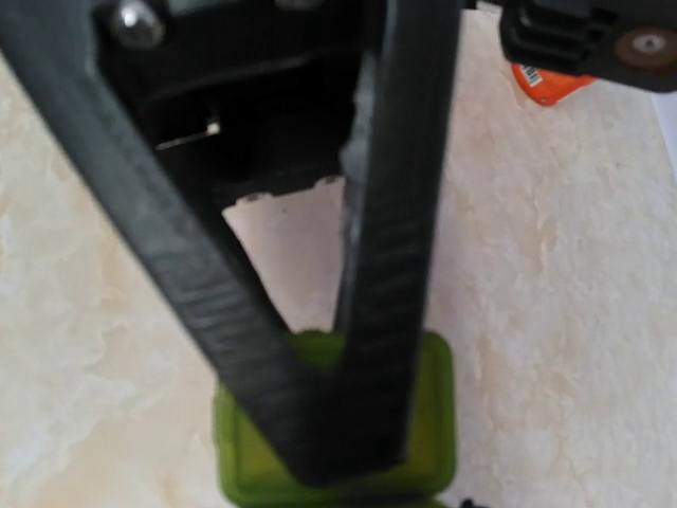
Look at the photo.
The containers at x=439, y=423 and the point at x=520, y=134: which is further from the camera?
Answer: point at x=520, y=134
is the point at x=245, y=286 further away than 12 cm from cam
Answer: no
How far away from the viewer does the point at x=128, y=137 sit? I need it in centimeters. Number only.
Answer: 6.2
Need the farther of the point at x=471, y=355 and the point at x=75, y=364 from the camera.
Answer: point at x=471, y=355
